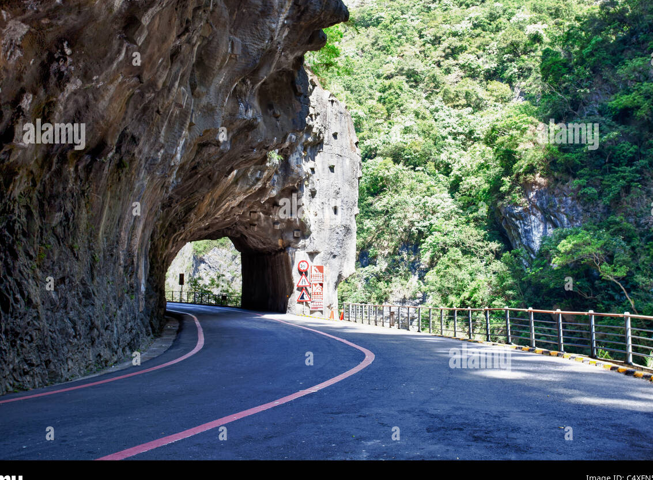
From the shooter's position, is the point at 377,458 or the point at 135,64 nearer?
the point at 377,458

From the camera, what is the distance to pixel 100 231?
11.6m

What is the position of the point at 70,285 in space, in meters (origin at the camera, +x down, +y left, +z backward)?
(0.83, 4.68, -10.07)

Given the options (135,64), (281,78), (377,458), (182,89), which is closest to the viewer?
(377,458)

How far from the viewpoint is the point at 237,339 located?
1673 centimetres

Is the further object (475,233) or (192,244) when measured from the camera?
(192,244)

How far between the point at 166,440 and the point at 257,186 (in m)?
21.7

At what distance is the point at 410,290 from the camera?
50.2 meters

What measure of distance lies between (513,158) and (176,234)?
3040 centimetres

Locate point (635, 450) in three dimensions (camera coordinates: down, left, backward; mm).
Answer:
(1909, -2793, -5157)

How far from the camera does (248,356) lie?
12690mm

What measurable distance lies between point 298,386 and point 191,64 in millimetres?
7617

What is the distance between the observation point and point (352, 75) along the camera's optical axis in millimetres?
66990

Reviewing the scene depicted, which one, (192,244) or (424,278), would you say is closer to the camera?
(424,278)

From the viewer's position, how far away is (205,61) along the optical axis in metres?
13.3

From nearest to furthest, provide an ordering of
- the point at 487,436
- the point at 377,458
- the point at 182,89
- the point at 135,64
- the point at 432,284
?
the point at 377,458
the point at 487,436
the point at 135,64
the point at 182,89
the point at 432,284

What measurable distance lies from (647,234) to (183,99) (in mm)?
31457

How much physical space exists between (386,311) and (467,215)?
1172cm

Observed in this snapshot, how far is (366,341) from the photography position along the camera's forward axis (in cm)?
1644

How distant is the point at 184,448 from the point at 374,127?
59218mm

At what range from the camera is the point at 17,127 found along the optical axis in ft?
25.3

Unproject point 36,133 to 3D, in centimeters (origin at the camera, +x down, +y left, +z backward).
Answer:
(-159, 433, -821)

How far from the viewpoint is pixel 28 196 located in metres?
8.79
